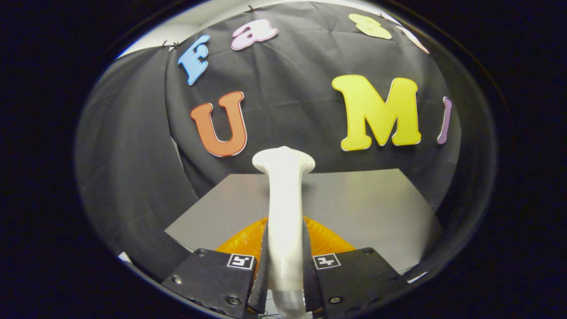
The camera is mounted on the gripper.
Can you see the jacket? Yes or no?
no

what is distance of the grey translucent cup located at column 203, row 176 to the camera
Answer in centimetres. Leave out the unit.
no grey translucent cup in view

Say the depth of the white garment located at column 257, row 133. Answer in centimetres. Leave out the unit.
not visible

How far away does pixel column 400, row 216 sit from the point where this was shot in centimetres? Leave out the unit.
16.0

